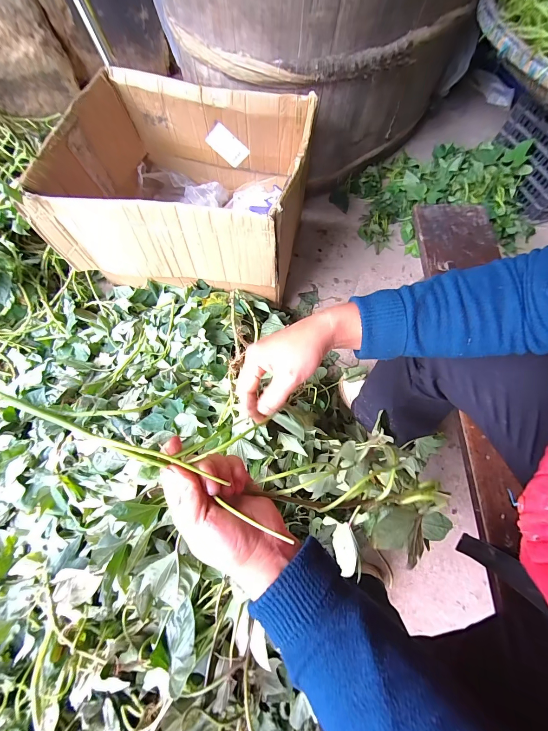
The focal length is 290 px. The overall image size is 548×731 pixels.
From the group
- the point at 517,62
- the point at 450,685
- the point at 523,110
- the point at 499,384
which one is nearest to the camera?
the point at 450,685

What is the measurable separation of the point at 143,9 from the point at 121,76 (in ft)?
1.639

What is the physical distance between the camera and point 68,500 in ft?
1.748

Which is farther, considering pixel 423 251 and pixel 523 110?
pixel 523 110

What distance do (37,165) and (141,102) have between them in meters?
0.326

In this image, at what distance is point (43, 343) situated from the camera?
81.1cm

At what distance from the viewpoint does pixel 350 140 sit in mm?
940

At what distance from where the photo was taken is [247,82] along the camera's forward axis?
0.702 meters

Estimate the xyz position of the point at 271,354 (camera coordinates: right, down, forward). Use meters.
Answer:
(-0.002, -0.011, 0.280)

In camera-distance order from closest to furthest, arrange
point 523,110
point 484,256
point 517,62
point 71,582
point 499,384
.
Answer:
point 499,384, point 71,582, point 484,256, point 517,62, point 523,110

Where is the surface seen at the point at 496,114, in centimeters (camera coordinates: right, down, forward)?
(108.8, -122.8, 140.2)

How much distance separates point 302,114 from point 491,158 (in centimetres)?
76.6

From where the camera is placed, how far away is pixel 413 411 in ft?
1.627

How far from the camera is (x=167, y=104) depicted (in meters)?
0.728

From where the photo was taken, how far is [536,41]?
2.345 ft

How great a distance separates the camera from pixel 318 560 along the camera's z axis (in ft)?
0.768

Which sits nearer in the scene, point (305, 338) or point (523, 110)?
point (305, 338)

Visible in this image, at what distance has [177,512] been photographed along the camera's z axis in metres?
0.239

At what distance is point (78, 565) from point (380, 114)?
1.429m

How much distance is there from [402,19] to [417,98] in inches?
16.03

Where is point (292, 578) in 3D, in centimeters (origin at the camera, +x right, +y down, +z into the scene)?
(1.4, 15.9, 21.4)

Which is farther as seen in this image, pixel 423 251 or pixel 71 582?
pixel 423 251

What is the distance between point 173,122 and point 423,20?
0.737 m
